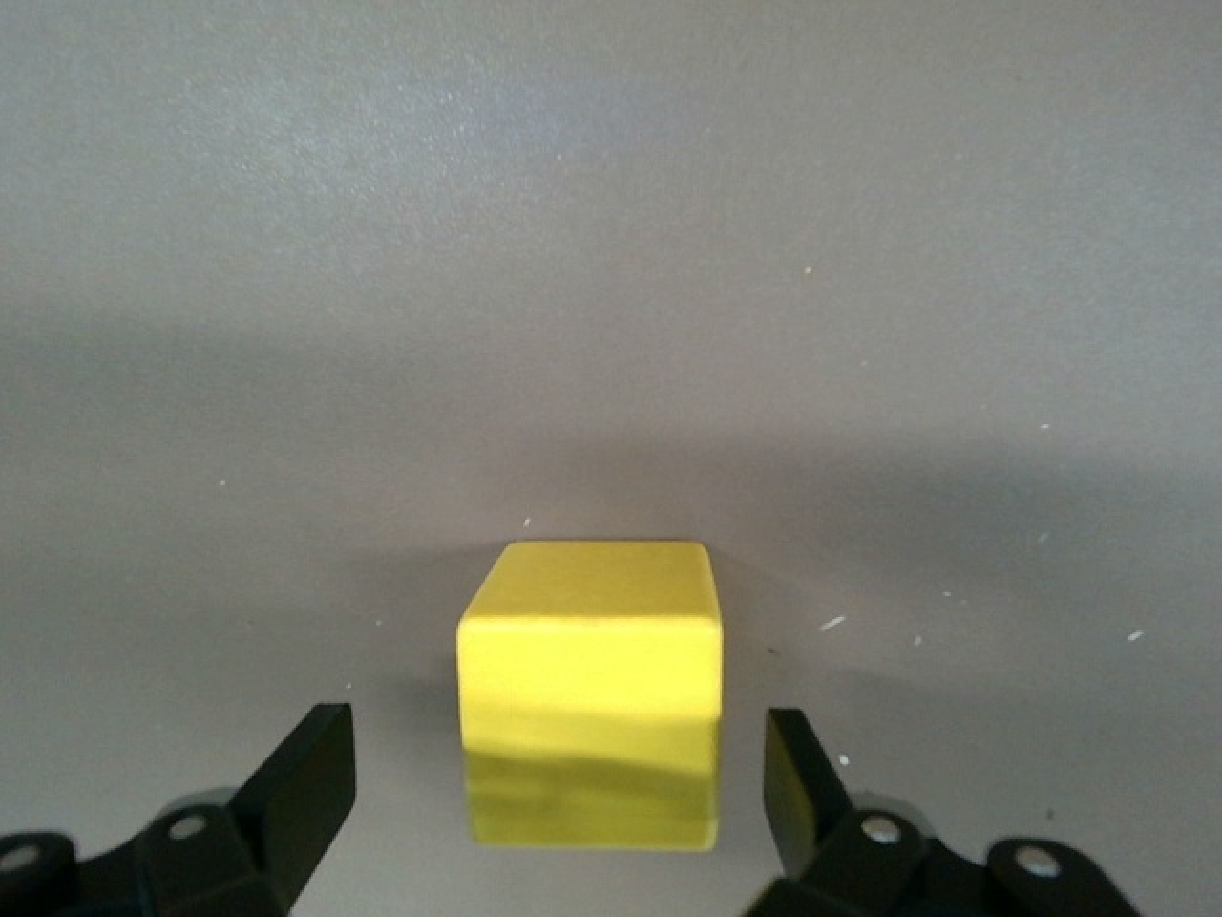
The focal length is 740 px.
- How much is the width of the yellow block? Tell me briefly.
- Approximately 4.7 centimeters.
